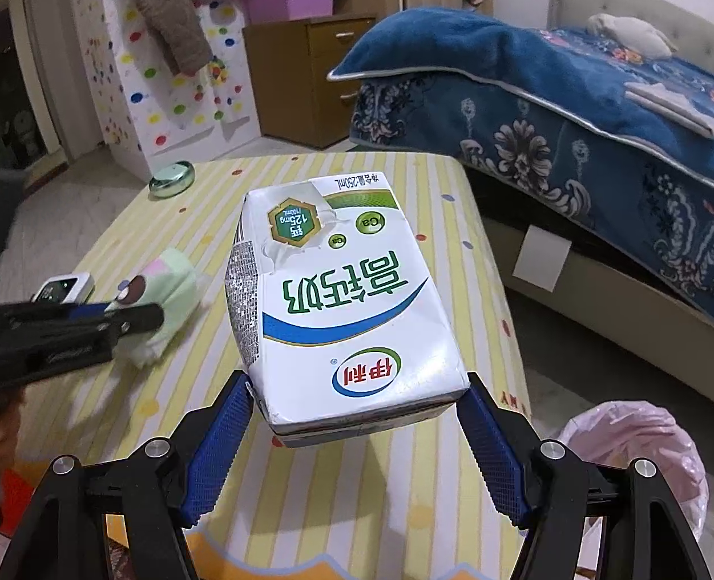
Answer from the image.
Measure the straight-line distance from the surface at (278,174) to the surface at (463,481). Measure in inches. Approximately 15.5 inches.
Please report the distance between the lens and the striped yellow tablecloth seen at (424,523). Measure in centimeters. The striped yellow tablecloth seen at (424,523) sits about 15.2 centimeters away.
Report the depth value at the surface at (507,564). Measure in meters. The surface at (507,564) sits about 0.131 meters away.
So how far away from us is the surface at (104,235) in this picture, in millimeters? It's roughly 364 millimeters from the lens.
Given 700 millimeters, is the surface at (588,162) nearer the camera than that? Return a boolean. true
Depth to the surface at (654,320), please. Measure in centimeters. The depth is 44.9 centimeters.
